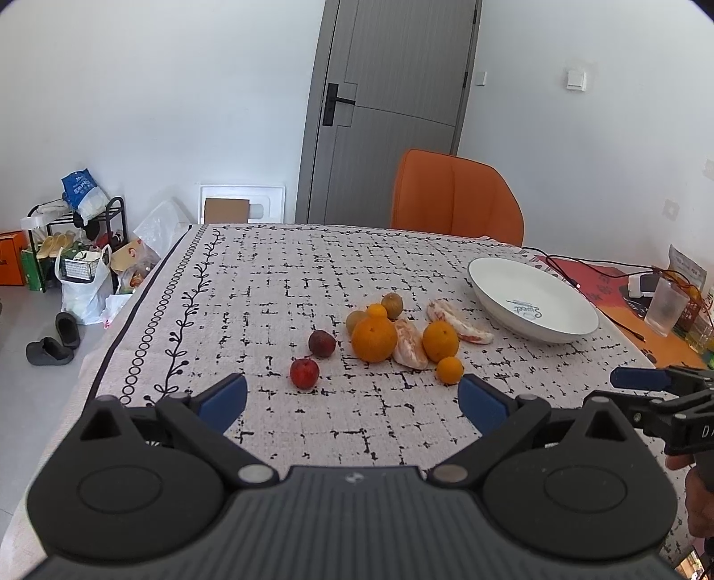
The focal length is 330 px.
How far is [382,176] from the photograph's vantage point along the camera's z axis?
5.811 feet

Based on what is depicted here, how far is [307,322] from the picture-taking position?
1.086 feet

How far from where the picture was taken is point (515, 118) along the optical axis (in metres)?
1.26

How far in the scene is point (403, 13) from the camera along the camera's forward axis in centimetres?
129.2

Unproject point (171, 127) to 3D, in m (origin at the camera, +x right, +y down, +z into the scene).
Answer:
(-0.951, -0.886, 1.372)

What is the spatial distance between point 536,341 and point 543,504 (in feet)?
1.23

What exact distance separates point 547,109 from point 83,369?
1.59m

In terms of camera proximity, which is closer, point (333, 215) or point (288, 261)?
point (288, 261)

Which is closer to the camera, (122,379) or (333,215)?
(122,379)

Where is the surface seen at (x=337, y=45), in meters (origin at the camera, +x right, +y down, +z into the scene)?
(-0.088, -1.291, 1.342)

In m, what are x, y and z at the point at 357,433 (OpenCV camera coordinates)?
(0.002, 0.099, 0.227)

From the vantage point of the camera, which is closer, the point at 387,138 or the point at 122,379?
the point at 122,379

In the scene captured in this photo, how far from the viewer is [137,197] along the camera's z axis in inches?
58.84

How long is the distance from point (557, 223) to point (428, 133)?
0.95m

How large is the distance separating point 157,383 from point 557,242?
4.357 feet

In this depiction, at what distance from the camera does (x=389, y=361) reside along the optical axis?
0.31 meters

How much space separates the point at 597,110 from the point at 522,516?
134.7cm

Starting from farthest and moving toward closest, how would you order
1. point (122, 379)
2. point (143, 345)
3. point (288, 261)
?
point (288, 261)
point (143, 345)
point (122, 379)

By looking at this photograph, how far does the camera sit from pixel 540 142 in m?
1.13

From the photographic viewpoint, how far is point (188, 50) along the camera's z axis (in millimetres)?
1177

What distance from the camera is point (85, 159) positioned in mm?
1280

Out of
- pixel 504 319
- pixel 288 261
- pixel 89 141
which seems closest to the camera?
pixel 504 319

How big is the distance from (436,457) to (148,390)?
0.741ft
